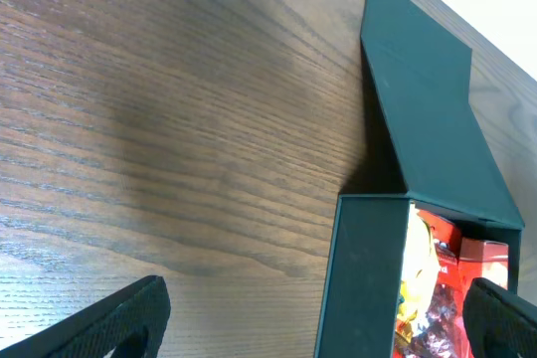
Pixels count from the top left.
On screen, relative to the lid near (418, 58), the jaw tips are lower.
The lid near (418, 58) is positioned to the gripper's right.
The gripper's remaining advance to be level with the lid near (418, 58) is 13.1 inches.
